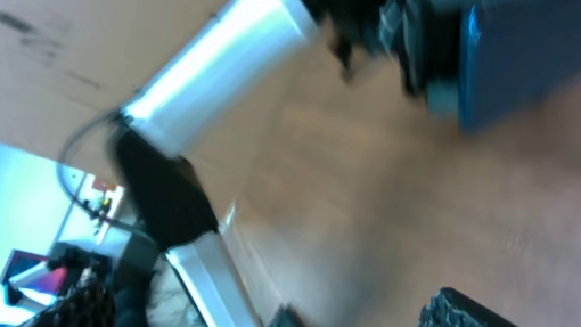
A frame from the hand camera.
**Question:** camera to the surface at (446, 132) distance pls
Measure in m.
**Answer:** 0.570 m

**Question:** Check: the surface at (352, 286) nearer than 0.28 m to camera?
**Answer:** no

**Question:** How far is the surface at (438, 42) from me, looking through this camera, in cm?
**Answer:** 29.5 cm

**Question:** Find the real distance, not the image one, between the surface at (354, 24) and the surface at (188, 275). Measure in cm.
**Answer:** 31.0 cm

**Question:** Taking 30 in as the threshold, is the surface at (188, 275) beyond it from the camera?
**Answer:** no

